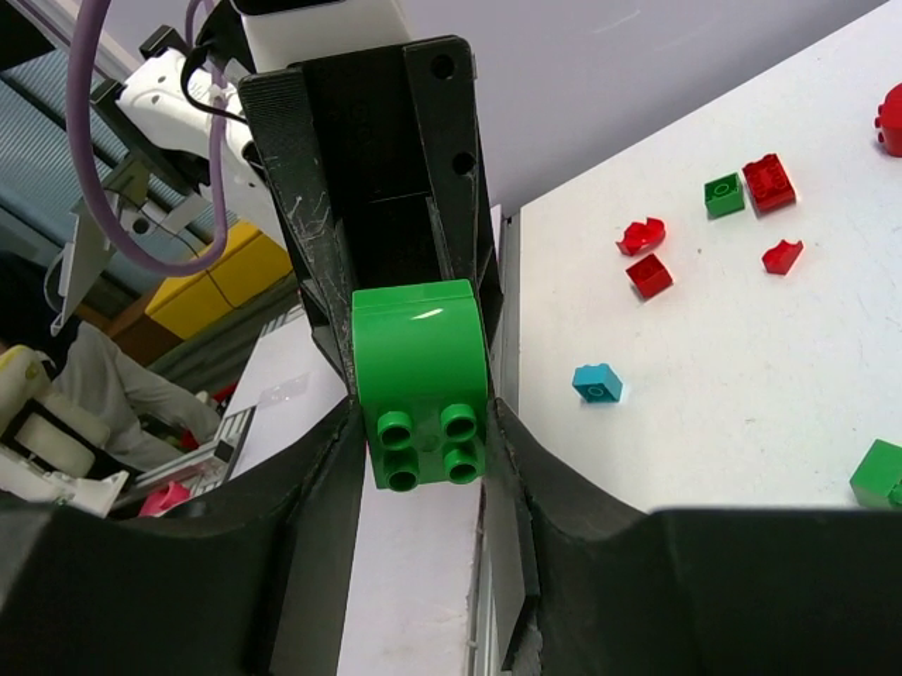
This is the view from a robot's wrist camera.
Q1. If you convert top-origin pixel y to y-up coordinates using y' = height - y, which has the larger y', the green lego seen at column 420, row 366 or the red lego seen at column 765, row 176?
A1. The red lego

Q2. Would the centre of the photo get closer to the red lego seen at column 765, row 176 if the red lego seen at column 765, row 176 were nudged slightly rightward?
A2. No

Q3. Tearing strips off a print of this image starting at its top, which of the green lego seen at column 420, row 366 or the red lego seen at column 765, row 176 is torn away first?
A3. The red lego

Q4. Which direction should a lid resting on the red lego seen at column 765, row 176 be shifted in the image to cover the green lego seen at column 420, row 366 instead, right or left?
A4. Left

